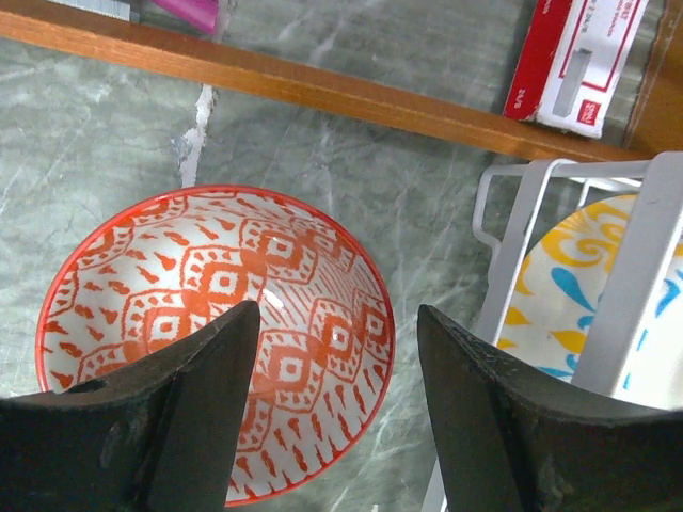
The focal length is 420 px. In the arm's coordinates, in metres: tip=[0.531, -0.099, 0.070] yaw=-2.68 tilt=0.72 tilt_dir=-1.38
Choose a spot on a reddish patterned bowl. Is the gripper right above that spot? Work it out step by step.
Reddish patterned bowl: pixel (161, 289)
Where the gripper would land: (331, 294)
Gap right in the image ≈ -0.067 m
Gap up in the image ≈ 0.002 m
Image right, in the arm's axes = (cos(yaw), sin(yaw)) = (cos(-2.68), sin(-2.68)) = (-0.895, -0.445)
Image up, in the arm's axes = (-sin(yaw), cos(yaw)) = (0.445, -0.895)
Move = gap right × image right + gap up × image up = -0.067 × (-0.895, -0.445) + 0.002 × (0.445, -0.895) = (0.061, 0.028) m
New position = tip + move = (0.531, -0.099) + (0.061, 0.028) = (0.592, -0.071) m
Distance to move = √(0.061² + 0.028²) = 0.067 m
Lined up (within 0.02 m)? 0.067 ≥ 0.02, so no
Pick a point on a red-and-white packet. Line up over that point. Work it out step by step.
Red-and-white packet: pixel (576, 54)
Where the gripper would land: (331, 294)
Gap right in the image ≈ 0.109 m
Gap up in the image ≈ 0.100 m
Image right, in the arm's axes = (cos(yaw), sin(yaw)) = (cos(-2.68), sin(-2.68)) = (-0.895, -0.445)
Image up, in the arm's axes = (-sin(yaw), cos(yaw)) = (0.445, -0.895)
Move = gap right × image right + gap up × image up = 0.109 × (-0.895, -0.445) + 0.100 × (0.445, -0.895) = (-0.053, -0.138) m
New position = tip + move = (0.531, -0.099) + (-0.053, -0.138) = (0.478, -0.237) m
Distance to move = √((-0.053)² + (-0.138)²) = 0.148 m
Already lined up (within 0.02 m)? 0.148 ≥ 0.02, so no
